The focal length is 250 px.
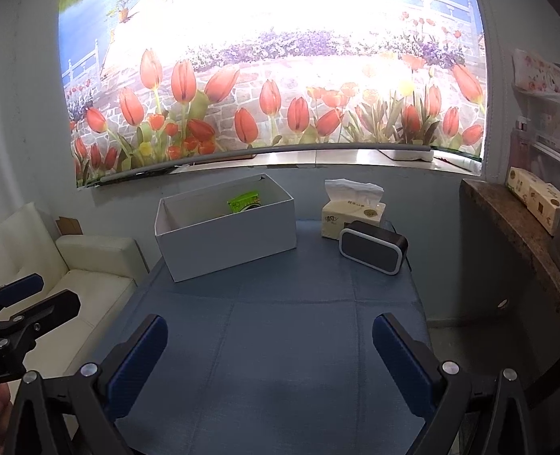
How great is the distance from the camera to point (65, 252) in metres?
0.97

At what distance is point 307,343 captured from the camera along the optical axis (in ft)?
1.14

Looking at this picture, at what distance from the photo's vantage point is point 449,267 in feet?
2.52

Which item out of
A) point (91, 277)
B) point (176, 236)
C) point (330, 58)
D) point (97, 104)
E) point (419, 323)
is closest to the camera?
point (419, 323)

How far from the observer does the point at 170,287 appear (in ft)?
1.57

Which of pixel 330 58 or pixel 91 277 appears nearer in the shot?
pixel 330 58

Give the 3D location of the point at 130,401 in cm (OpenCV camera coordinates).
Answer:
(-5.4, 6.3, 6.0)

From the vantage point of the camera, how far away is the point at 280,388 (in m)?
0.28

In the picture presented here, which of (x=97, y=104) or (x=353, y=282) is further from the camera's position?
(x=97, y=104)

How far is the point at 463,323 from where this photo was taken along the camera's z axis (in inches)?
35.45

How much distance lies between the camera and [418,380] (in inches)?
2.51

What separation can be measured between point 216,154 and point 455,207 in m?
0.77

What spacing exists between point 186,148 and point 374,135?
54.5cm

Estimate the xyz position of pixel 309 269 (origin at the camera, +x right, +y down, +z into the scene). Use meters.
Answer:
(0.060, 0.085, 0.496)

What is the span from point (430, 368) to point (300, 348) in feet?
1.01

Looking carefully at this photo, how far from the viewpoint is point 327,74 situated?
21.49 inches

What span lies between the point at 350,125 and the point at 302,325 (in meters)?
0.53

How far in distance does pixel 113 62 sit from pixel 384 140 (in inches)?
34.61

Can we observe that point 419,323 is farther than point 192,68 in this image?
No

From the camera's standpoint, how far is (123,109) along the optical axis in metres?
0.61

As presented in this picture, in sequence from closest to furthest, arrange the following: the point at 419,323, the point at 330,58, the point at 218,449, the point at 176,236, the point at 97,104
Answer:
the point at 218,449 < the point at 419,323 < the point at 176,236 < the point at 330,58 < the point at 97,104

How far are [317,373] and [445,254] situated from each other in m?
0.72

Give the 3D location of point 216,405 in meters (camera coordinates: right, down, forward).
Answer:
(-0.083, 0.239, 0.262)
